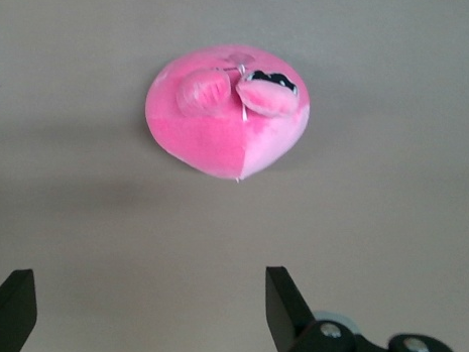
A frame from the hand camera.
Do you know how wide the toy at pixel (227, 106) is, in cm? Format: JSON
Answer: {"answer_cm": 16.4}
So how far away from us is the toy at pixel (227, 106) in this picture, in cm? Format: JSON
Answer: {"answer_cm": 37.6}
